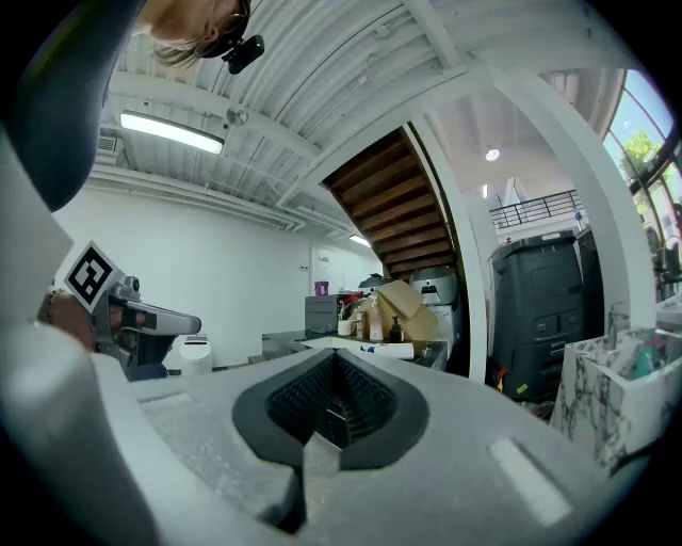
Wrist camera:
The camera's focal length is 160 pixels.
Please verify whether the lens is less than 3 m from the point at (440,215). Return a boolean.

true

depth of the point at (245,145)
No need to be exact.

Maybe 1.5 m.

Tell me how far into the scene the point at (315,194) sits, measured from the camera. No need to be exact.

Maybe 2.3 m.

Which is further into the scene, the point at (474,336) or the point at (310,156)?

The point at (310,156) is the more distant one.

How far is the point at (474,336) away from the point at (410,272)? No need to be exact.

2.2 m or so.

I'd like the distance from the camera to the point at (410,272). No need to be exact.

About 2.8 m from the camera.

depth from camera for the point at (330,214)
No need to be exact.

About 3.0 m from the camera.

